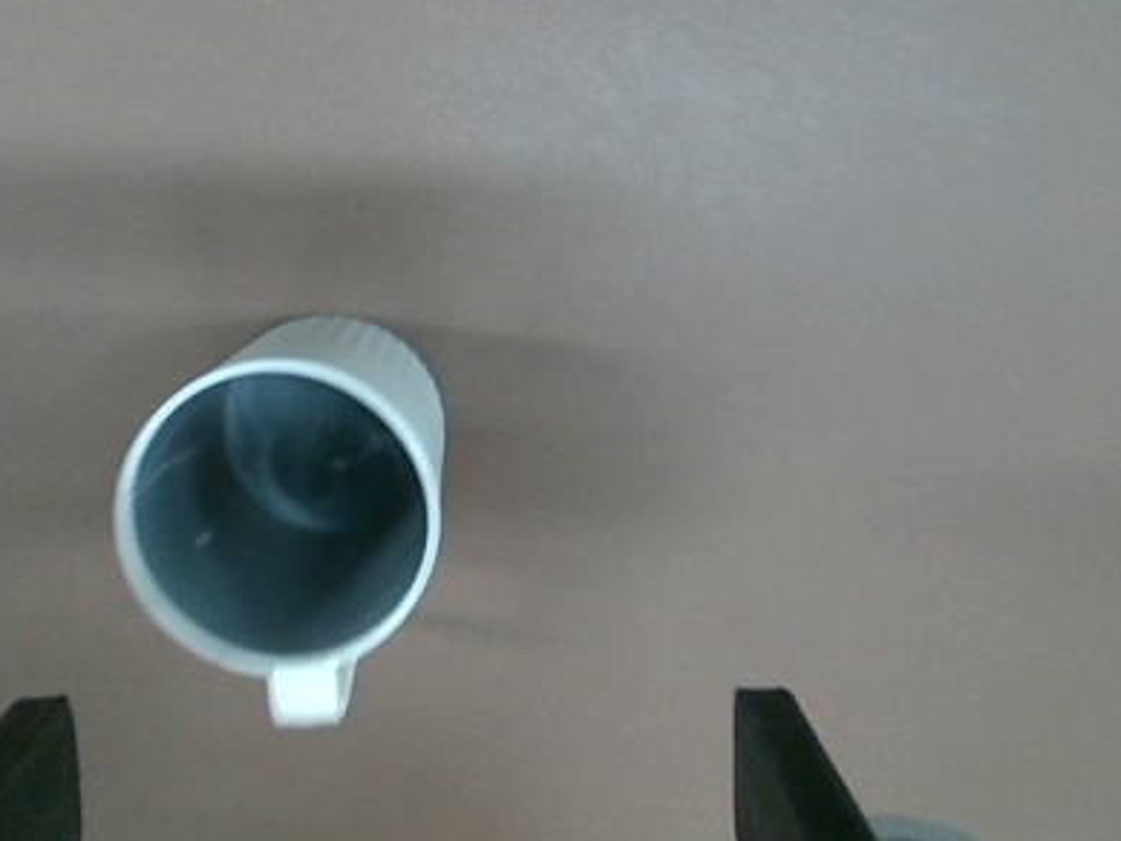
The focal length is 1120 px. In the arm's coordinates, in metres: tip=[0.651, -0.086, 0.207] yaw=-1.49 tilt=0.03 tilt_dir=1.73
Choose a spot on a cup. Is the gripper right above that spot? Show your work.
Cup: at (278, 496)
Where the gripper would land: (462, 411)
Gap right in the image ≈ -0.064 m
Gap up in the image ≈ -0.030 m
Image right, in the arm's axes = (cos(yaw), sin(yaw)) = (cos(-1.49), sin(-1.49)) = (0.081, -0.997)
Image up, in the arm's axes = (-sin(yaw), cos(yaw)) = (0.997, 0.081)
Move = gap right × image right + gap up × image up = -0.064 × (0.081, -0.997) + (-0.030) × (0.997, 0.081) = (-0.035, 0.061) m
Goal = tip + move = (0.651, -0.086) + (-0.035, 0.061) = (0.616, -0.025) m
Length of the move = √((-0.035)² + 0.061²) = 0.070 m
Lined up (within 0.02 m)? 0.070 ≥ 0.02, so no
